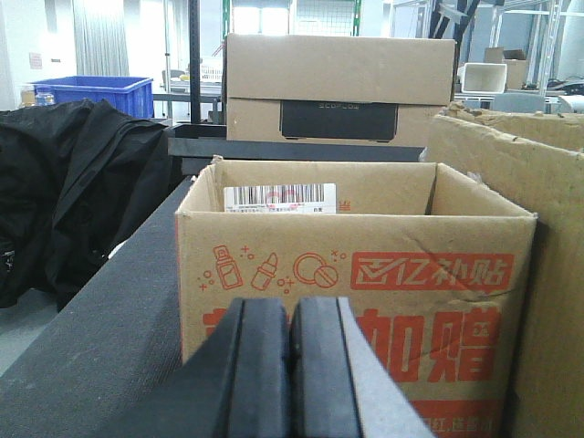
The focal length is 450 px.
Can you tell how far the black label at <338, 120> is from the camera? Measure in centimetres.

91.0 centimetres

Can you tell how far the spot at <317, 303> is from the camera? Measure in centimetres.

9.7 centimetres

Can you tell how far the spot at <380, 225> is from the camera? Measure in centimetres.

23.5 centimetres

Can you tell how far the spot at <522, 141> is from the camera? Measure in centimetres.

27.1 centimetres

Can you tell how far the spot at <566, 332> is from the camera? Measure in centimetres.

22.0 centimetres

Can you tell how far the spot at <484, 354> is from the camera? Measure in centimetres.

25.7 centimetres

